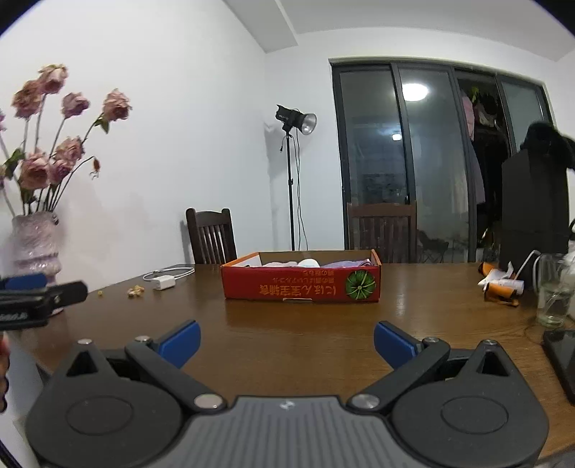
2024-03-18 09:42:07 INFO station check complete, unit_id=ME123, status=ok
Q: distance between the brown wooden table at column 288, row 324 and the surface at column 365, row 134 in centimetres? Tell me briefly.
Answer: 210.2 centimetres
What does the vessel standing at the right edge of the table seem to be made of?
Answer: Clear glass or clear plastic
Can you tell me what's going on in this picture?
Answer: A black gripper with blue pads is in front of a brown table that holds a red open box, with chairs, a lamp on a stand and tall glass doors behind it.
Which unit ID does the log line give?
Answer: ME123
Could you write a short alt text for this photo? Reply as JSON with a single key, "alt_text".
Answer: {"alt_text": "A red open box on a brown table, seen past black gripper parts with blue pads, with pink flowers to the left"}
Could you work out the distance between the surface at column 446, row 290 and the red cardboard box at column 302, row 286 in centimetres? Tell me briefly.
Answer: About 31.7 centimetres.
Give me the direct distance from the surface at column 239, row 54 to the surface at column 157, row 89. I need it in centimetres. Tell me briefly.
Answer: Roughly 103.2 centimetres in a straight line.
